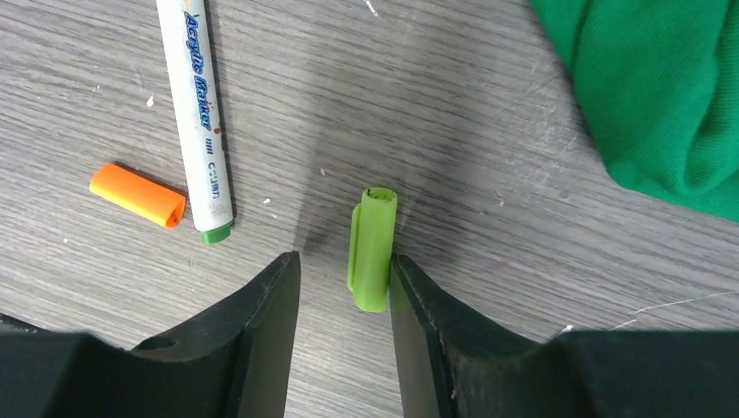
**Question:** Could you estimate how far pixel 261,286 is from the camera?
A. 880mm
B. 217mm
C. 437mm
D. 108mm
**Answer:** D

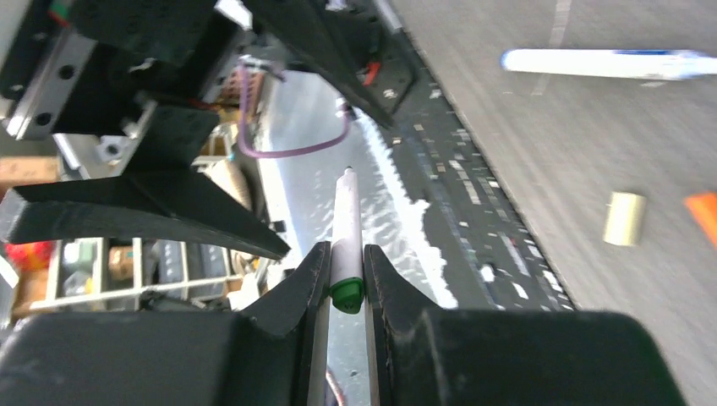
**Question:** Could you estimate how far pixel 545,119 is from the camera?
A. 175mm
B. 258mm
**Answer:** B

